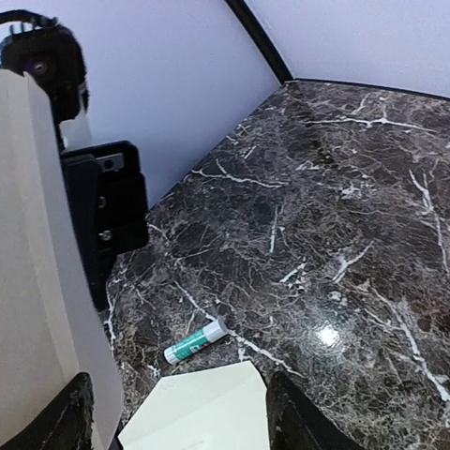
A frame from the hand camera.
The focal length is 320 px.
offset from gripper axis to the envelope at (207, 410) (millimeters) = 33 to the right / 251 down
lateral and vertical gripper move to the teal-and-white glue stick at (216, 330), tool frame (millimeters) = 45 to the right / 197 down
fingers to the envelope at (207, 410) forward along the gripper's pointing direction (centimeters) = 14.7
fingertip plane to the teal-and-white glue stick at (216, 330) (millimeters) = 231
